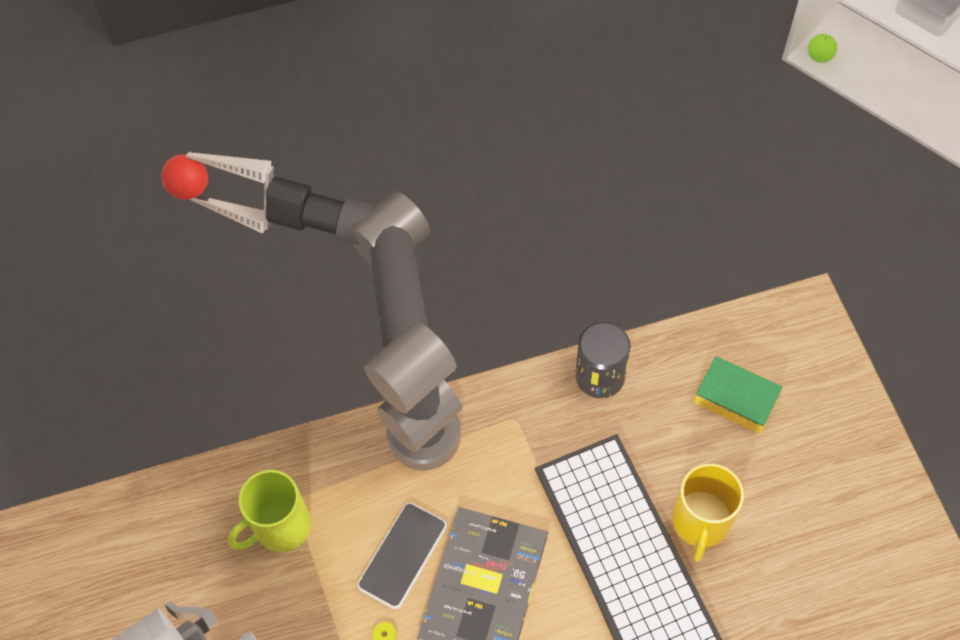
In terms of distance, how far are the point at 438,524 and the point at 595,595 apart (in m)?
0.238

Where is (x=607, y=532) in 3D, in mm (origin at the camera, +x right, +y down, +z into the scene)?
(176, 293, 1727)

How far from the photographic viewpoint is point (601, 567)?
5.593 feet

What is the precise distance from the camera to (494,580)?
1.703 metres

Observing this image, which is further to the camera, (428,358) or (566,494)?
(566,494)

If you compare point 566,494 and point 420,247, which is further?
point 420,247

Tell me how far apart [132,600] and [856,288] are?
169.1 centimetres

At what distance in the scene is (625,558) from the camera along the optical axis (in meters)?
1.710

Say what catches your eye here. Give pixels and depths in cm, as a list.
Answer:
- phone [402,555]: 173.0 cm
- mug [271,507]: 177.1 cm

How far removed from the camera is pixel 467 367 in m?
2.653

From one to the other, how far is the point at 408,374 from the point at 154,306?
1333 mm

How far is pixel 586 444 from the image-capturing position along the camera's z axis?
1806 mm

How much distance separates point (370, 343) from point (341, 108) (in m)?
0.629

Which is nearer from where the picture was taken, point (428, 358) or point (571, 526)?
point (428, 358)

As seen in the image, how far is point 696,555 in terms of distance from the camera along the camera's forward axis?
165.9 cm

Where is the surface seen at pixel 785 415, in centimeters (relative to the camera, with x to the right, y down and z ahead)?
(44.4, 13.9, 181.8)

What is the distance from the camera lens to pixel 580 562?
171.3 centimetres

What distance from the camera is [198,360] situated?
2.679 m
